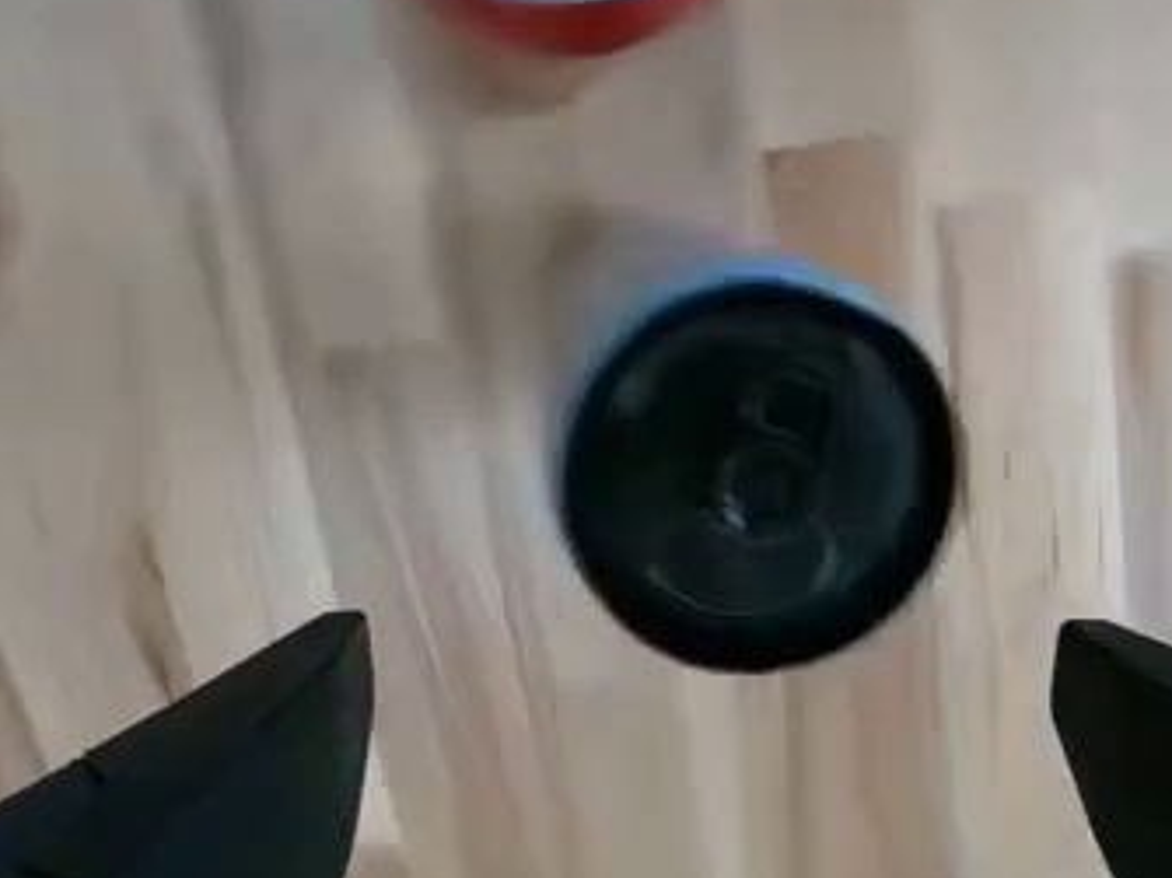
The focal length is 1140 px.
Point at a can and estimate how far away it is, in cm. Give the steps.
Pixel: (757, 466)
Endpoints: (552, 441), (958, 462)
Size in the image = sqrt((958 - 552)^2 + (462 - 441)^2) = 407 px
True size: about 5.4 cm
Distance = focal length * true size / size in the image = 1140 * 5.4 / 407 = 15.1 cm
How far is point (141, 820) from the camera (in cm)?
6.5
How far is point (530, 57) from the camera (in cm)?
28.2
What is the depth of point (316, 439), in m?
0.30
